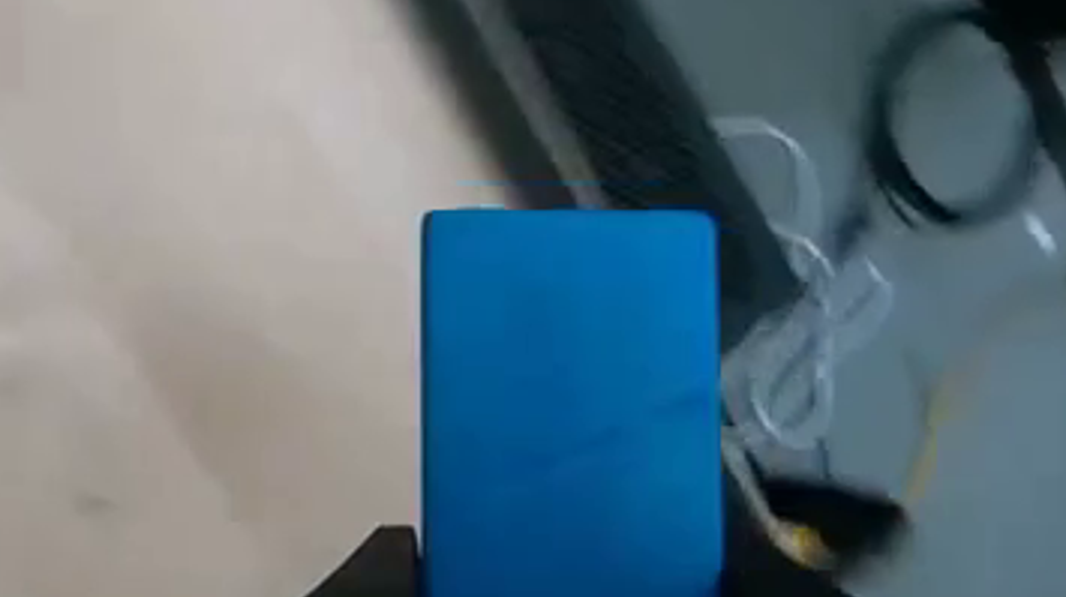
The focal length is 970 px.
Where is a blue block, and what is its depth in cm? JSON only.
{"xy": [572, 511], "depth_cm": 8.8}
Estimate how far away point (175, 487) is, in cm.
35.9
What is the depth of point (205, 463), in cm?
36.1
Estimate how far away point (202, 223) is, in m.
0.35
